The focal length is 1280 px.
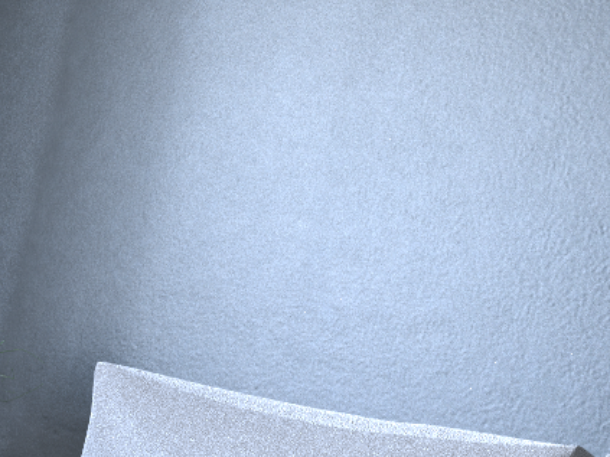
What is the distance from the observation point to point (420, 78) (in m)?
2.25

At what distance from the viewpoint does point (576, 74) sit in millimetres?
2091

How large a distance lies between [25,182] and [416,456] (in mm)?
1314

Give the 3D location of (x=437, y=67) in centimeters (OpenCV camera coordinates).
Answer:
(23, -28, 224)

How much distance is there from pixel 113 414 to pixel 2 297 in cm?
79

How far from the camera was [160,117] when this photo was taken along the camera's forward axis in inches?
101

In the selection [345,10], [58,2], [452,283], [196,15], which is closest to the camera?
[452,283]

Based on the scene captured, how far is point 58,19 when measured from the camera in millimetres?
2789

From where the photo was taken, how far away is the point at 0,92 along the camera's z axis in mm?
2834

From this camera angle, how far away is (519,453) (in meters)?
1.65

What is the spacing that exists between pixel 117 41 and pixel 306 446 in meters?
1.17

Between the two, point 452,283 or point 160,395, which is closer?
point 160,395

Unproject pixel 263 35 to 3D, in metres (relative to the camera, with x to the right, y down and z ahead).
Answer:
(-0.08, -0.36, 2.47)

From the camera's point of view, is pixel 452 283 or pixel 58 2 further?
pixel 58 2

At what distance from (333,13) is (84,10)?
62cm

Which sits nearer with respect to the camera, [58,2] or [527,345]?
[527,345]

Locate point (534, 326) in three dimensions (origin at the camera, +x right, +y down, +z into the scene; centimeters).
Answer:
(37, 16, 202)

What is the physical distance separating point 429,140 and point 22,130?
0.98 metres

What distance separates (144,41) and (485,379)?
1.05 meters

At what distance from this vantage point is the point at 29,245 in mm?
2680

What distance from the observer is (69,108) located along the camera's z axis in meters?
2.71

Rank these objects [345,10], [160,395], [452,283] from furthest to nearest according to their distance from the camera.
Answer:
[345,10] > [452,283] > [160,395]

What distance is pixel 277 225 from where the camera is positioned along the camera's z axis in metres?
2.35
